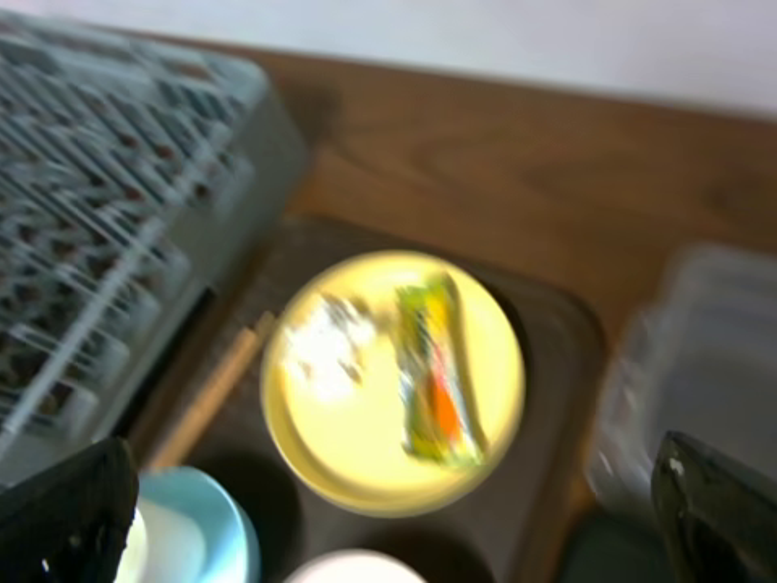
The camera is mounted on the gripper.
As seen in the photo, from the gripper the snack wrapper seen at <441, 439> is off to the right.
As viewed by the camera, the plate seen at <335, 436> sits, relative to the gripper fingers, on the left.
